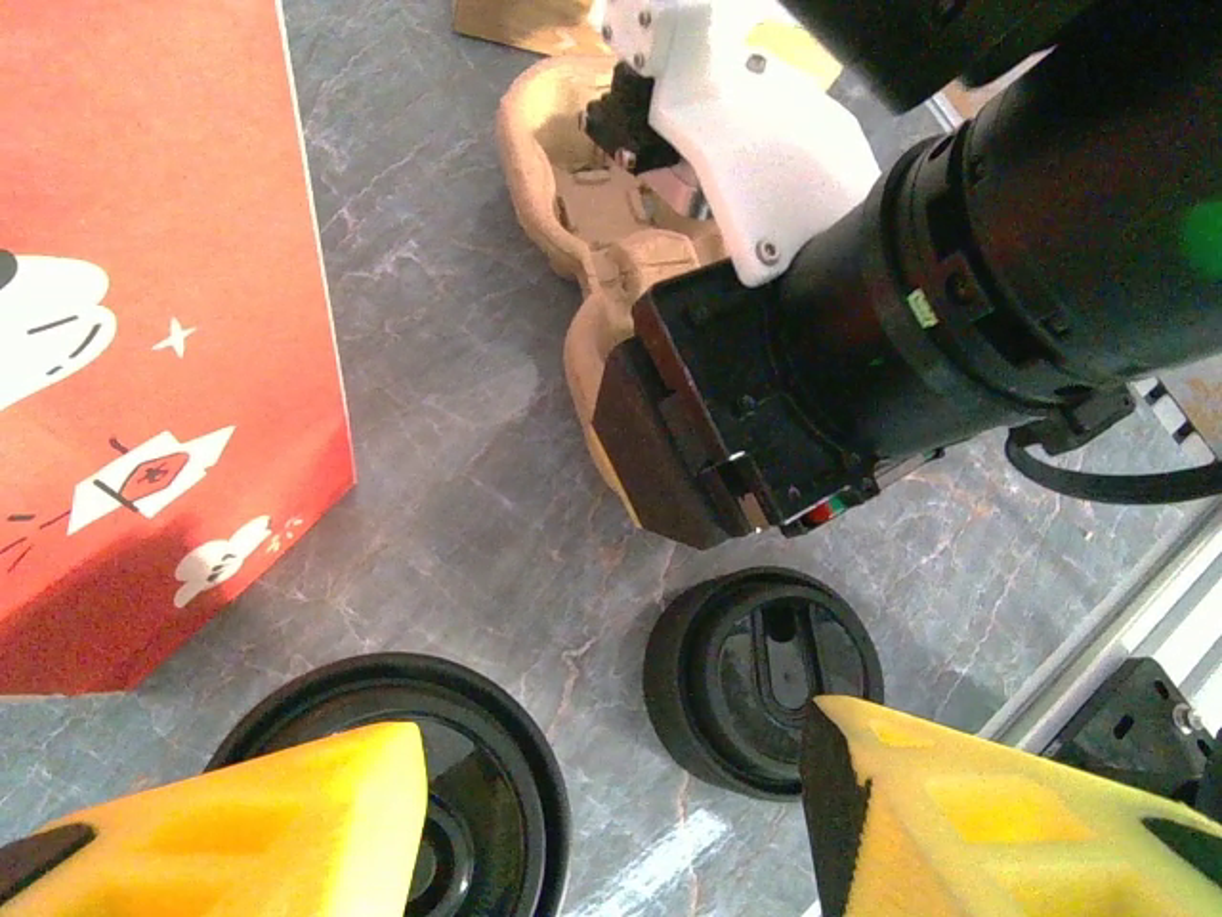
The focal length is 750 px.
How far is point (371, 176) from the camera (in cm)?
34.7
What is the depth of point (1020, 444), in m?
0.155
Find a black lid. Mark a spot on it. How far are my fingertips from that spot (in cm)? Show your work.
Where the fingertips would meet: pixel (611, 738), depth ≈ 9.4 cm
Black lid: pixel (757, 640), depth ≈ 28.6 cm
Ahead = object depth − fingertip depth = 28.6 − 9.4 = 19.2 cm
Right of the fingertips ≈ 5.8 cm
Down from the fingertips ≈ 3.4 cm
Straight-line distance = √(ahead² + right² + down²) = √(19.2² + 5.8² + 3.4²) = 20.3 cm
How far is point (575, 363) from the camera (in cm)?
30.0
